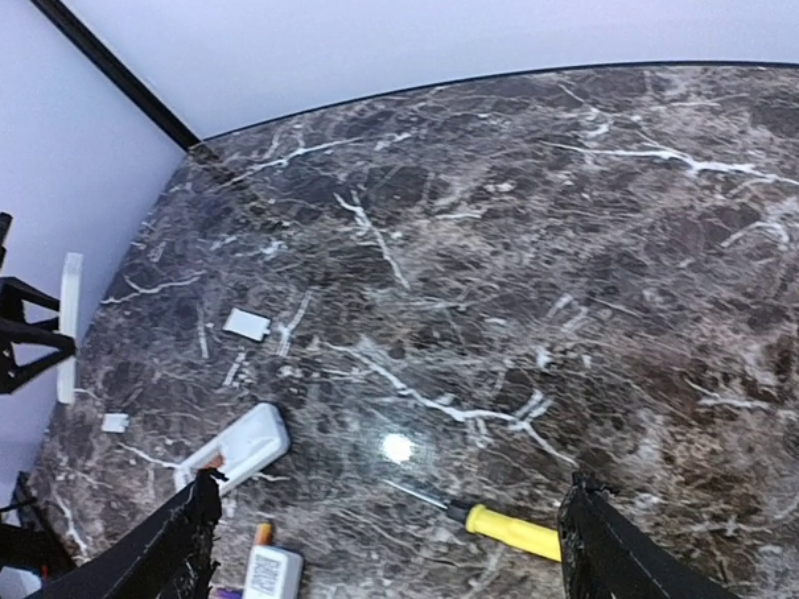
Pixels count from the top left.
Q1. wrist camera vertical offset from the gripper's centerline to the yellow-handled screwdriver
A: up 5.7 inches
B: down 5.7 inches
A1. B: down 5.7 inches

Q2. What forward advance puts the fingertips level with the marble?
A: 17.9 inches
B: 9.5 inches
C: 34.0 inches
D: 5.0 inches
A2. B: 9.5 inches

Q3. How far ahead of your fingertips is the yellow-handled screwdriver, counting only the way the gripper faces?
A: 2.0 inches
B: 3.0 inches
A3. B: 3.0 inches

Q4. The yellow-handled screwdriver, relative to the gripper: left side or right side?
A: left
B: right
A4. B: right

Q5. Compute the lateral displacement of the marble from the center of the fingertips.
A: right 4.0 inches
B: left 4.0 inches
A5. A: right 4.0 inches

